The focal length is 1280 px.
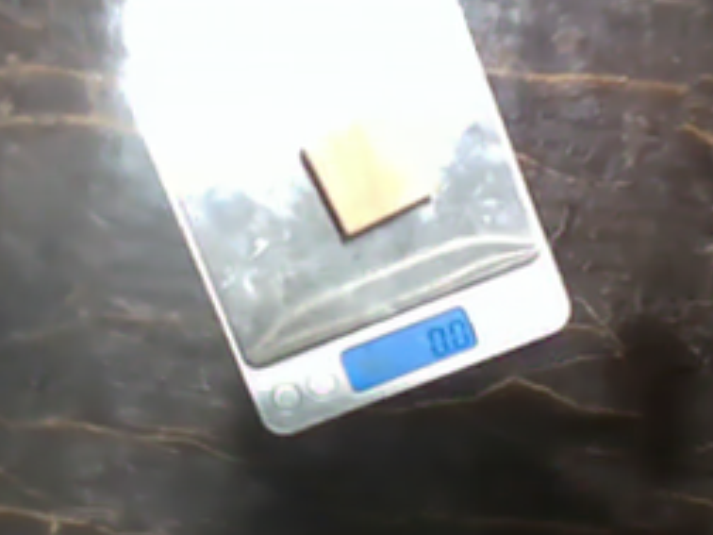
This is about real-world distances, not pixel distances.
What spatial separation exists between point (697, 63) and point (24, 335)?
0.764ft

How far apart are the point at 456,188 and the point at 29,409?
0.514 ft

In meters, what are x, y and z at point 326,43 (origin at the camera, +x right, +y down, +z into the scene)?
(-0.010, -0.070, 0.409)

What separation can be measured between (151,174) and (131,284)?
0.036 m

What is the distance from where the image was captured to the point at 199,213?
41.0cm

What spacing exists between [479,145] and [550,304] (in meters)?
0.055

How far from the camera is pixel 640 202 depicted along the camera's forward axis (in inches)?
16.58

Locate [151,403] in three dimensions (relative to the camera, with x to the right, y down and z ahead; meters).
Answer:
(-0.068, 0.045, 0.417)

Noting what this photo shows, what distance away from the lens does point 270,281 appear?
41.2 cm

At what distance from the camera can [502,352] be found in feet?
1.383

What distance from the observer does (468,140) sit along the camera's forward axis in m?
0.407

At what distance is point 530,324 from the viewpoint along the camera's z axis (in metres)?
0.413

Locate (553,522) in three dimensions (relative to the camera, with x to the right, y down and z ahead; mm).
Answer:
(65, 85, 427)

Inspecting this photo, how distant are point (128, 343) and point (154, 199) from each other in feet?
0.157

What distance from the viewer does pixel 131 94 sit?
1.342ft

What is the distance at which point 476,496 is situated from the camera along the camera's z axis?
425 mm

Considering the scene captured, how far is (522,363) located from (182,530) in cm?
12.5

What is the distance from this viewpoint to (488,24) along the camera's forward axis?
414 mm
